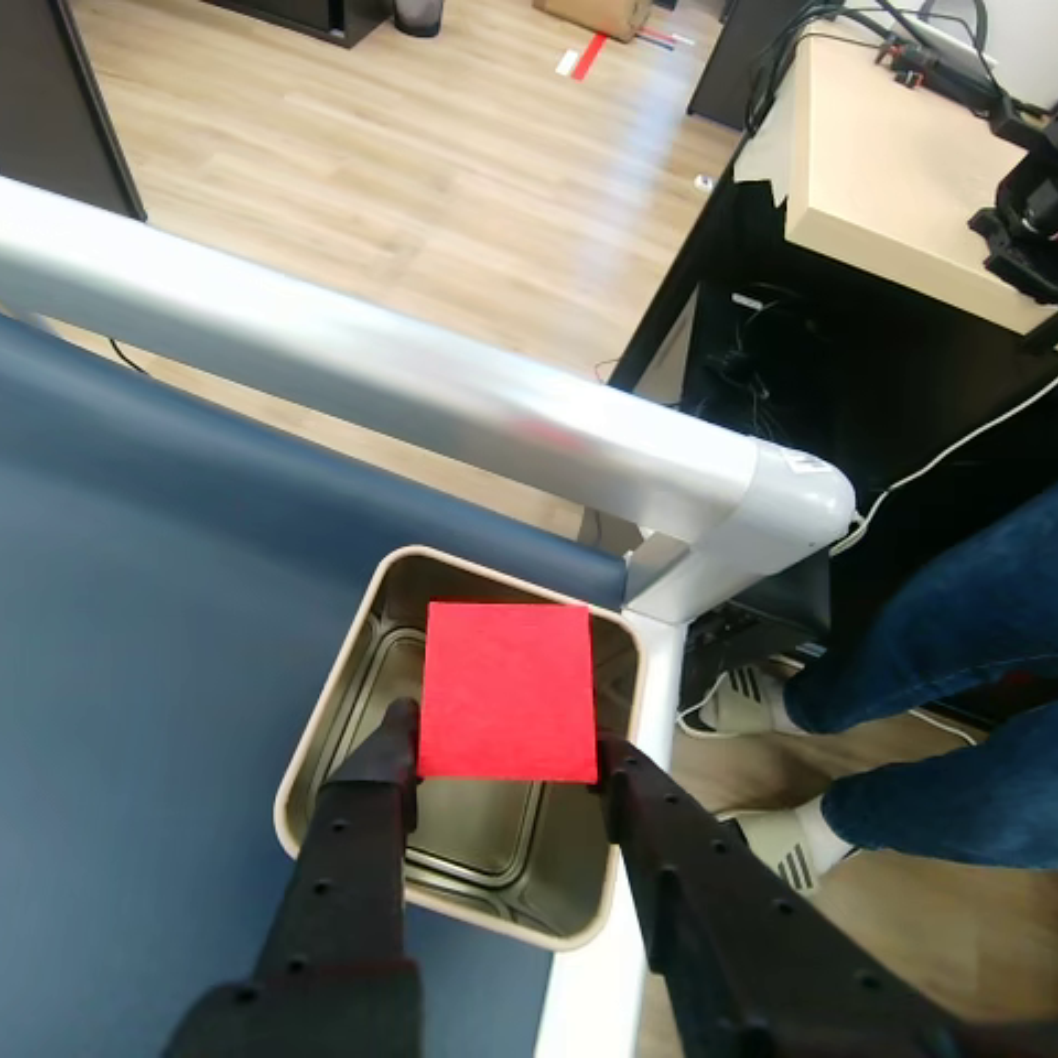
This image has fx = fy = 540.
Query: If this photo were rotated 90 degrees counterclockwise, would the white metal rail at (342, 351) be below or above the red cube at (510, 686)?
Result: below
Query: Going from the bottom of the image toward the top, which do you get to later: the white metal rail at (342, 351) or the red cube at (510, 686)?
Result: the white metal rail
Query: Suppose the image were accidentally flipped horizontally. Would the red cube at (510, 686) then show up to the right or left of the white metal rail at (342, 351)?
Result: left
